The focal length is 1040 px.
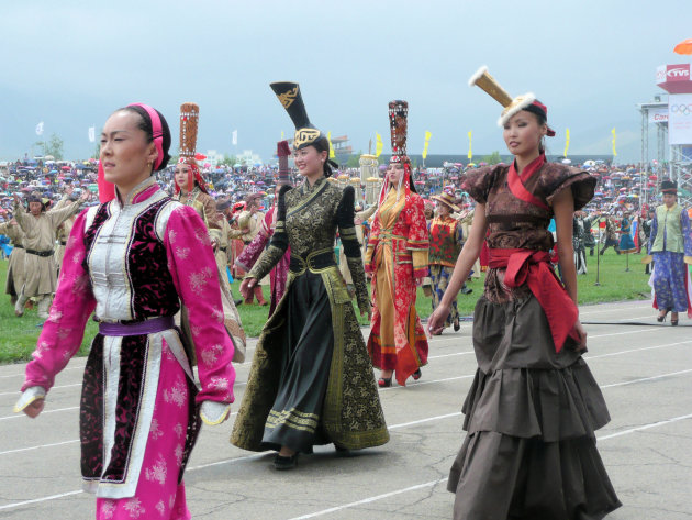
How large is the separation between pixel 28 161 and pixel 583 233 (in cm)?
4787

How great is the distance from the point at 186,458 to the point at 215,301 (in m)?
0.56

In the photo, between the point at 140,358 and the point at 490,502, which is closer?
the point at 140,358

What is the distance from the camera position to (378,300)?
940 cm

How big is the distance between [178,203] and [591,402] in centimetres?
235

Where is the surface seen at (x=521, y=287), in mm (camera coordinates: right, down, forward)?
(836, 131, 4945)

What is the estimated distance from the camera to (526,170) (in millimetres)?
5055

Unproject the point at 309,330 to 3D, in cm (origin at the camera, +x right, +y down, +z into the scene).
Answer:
(-23, 44, 651)

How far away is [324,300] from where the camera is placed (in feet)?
21.5

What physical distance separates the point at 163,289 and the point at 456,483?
2.10 metres

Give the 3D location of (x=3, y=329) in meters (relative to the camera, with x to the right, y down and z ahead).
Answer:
(-4.92, 1.00, 14.90)

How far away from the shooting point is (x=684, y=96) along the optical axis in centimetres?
7306

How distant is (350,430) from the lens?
647 centimetres

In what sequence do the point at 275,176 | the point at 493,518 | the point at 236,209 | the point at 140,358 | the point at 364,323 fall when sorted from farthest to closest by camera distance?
the point at 275,176 > the point at 236,209 > the point at 364,323 > the point at 493,518 > the point at 140,358

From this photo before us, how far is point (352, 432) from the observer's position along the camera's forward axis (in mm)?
6473

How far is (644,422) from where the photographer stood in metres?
7.49

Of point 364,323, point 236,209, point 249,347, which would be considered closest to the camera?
point 249,347

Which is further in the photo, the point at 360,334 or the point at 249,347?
the point at 249,347

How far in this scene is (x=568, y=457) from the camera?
4.75 m

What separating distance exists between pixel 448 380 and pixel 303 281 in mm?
3549

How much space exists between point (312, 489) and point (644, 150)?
6090cm

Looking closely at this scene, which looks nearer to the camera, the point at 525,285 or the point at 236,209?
the point at 525,285

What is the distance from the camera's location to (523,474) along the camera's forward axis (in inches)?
187
